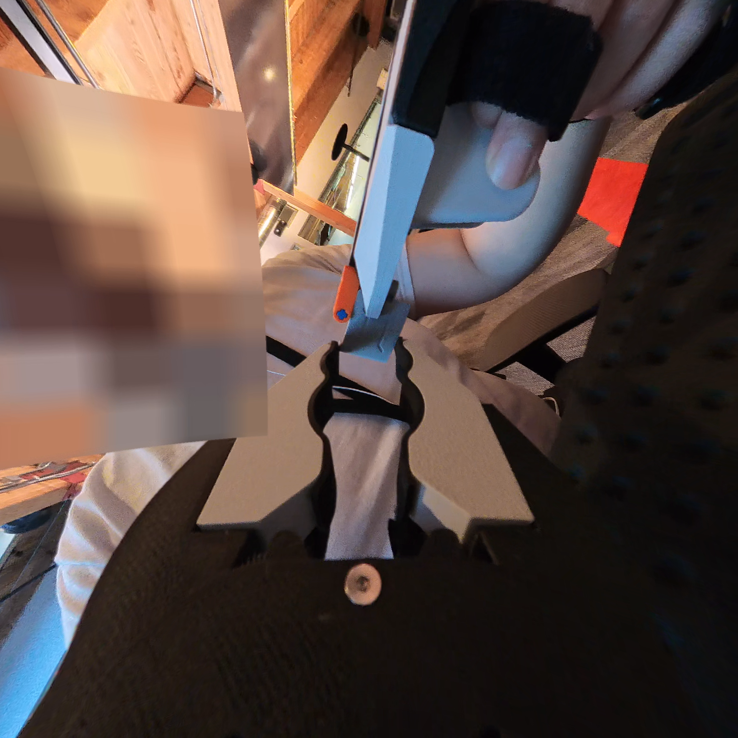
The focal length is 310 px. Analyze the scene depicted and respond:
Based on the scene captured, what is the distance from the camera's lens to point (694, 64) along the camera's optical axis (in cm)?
10.3

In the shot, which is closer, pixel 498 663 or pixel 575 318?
pixel 498 663

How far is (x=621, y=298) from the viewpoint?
18.0cm

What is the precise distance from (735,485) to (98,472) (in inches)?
16.51

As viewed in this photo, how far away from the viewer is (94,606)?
5.1cm

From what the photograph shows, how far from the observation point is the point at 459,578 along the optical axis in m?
0.051

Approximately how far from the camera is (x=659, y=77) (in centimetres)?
10.4

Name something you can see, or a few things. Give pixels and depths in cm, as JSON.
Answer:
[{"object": "black perforated mat", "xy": [659, 359], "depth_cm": 14.3}, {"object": "orange beam", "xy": [346, 295], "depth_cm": 13.1}]

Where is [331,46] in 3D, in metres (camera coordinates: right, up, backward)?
(-0.597, 5.188, -4.984)

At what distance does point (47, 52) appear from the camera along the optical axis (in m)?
1.819

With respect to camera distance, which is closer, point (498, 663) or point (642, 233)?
point (498, 663)

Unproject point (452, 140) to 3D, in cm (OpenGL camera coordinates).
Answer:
(2.7, 7.5, -10.2)

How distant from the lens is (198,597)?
0.049m

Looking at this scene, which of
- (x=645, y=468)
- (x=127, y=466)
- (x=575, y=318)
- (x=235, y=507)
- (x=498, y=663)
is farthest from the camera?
(x=575, y=318)

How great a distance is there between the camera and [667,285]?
15.6 cm

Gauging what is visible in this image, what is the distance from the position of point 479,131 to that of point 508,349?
0.429 metres

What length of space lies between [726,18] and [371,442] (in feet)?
0.894
